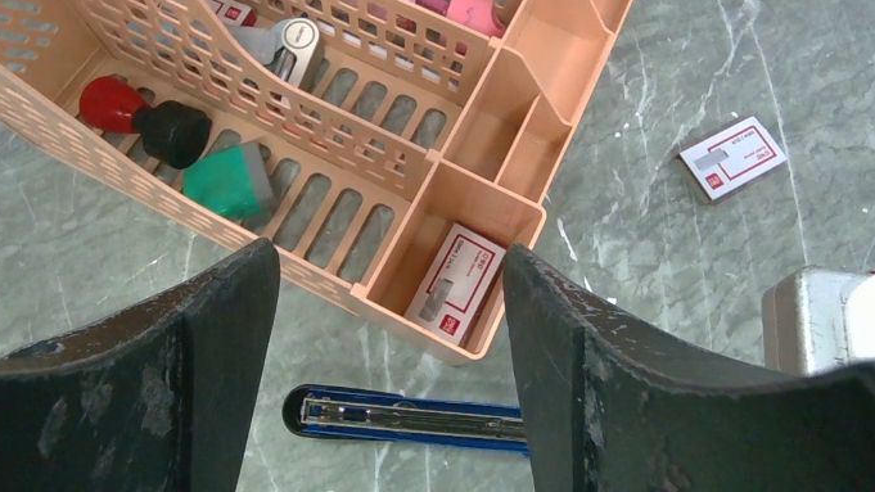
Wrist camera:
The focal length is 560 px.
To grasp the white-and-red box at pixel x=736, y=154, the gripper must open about 4.0 cm.
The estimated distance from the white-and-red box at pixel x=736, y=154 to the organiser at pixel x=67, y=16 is 45.5 cm.
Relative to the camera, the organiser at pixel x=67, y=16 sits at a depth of 34.8 cm.
